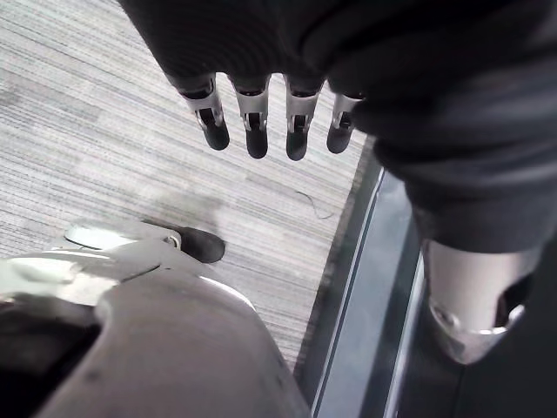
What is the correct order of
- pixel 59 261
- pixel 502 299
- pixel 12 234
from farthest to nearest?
1. pixel 12 234
2. pixel 59 261
3. pixel 502 299

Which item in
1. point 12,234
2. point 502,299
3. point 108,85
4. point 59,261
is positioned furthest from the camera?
point 108,85

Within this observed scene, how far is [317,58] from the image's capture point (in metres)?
0.068

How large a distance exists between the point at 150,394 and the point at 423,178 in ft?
0.321

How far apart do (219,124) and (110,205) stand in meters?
0.484

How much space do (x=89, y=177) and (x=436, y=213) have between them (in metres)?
0.624

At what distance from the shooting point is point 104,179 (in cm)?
52.7

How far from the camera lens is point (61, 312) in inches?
4.30

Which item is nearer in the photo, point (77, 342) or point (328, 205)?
point (77, 342)

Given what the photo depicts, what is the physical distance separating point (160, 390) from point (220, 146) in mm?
139

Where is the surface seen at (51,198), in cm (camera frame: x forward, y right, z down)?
(50.0, -44.3, -3.4)

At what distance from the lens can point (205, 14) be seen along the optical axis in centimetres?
6.9

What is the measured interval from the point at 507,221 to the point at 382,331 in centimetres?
52.3

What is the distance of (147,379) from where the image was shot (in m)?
0.083

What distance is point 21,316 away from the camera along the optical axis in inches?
3.98

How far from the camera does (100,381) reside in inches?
3.07

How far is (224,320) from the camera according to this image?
13.8 centimetres

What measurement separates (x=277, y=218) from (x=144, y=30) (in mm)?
549

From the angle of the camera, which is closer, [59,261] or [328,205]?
[59,261]

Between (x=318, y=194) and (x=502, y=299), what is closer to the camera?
(x=502, y=299)

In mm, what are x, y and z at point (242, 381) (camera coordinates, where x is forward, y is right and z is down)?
(100, -17, 62)

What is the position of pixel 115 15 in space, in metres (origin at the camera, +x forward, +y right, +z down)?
(0.545, -0.354, -0.414)

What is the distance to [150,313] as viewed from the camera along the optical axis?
0.390 ft
